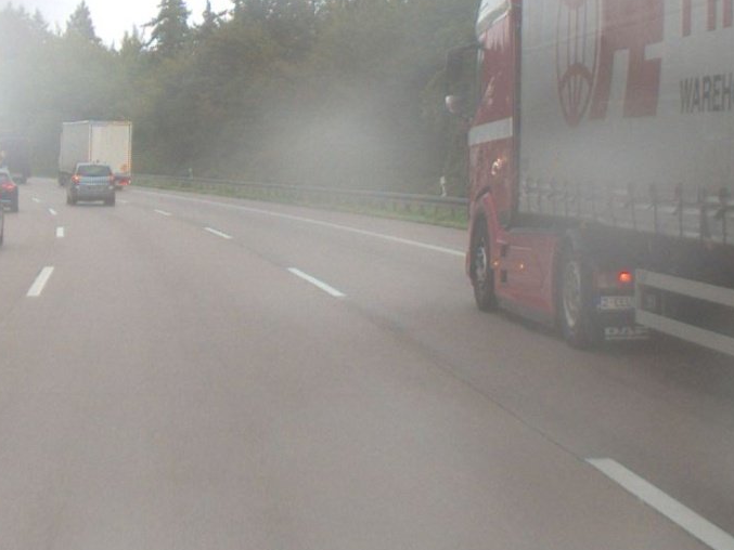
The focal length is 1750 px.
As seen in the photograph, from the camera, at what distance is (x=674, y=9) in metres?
12.8

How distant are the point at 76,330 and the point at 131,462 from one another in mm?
7430

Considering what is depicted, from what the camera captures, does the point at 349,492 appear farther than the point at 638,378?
No

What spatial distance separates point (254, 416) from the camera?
10908 millimetres

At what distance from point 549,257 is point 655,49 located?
2081mm

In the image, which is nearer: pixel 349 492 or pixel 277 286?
pixel 349 492

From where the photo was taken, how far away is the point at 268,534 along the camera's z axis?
7440mm

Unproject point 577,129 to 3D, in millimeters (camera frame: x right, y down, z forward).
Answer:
(1798, -1203, 15215)

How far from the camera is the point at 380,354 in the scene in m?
14.6

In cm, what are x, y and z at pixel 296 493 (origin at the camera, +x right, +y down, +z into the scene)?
(-34, 99, 841)

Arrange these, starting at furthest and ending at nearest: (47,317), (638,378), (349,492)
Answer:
1. (47,317)
2. (638,378)
3. (349,492)

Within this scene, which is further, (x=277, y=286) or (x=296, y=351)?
(x=277, y=286)

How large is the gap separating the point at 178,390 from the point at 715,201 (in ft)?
12.6

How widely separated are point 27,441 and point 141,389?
2391mm

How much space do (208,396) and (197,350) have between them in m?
2.98

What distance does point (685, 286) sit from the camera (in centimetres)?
1441

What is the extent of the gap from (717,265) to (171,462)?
646 cm

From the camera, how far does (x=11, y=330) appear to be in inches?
636

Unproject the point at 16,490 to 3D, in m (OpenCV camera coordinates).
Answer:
(-1.66, 0.98, 8.27)

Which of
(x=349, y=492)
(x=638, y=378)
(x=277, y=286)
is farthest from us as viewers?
(x=277, y=286)

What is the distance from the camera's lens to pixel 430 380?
12.8 meters

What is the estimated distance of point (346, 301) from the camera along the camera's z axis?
20.1 metres

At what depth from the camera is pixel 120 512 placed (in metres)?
7.79
